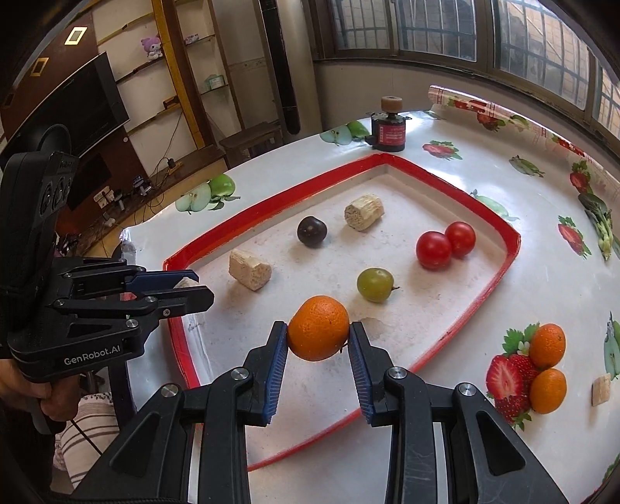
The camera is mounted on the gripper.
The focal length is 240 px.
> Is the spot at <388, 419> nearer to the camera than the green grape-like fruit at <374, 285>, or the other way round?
The spot at <388, 419>
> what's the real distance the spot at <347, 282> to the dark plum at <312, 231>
2.2 inches
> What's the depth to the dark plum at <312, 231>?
8.4 inches
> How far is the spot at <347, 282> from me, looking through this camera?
7.7 inches
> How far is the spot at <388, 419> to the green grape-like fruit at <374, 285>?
4.4 inches
